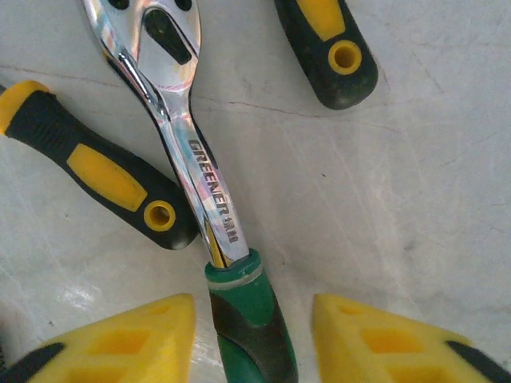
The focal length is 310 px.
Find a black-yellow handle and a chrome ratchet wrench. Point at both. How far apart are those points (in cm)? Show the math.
Black-yellow handle: pixel (117, 179), depth ≈ 8.1 cm
Chrome ratchet wrench: pixel (148, 37), depth ≈ 7.4 cm
Difference across the image ≈ 3.5 cm
Depth difference = 8.1 − 7.4 = 0.7 cm
Straight-line distance = √(difference across the image² + depth difference²) = √(3.5² + 0.7²) = 3.6 cm
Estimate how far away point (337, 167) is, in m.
0.098
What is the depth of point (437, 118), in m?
0.097
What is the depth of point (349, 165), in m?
0.098
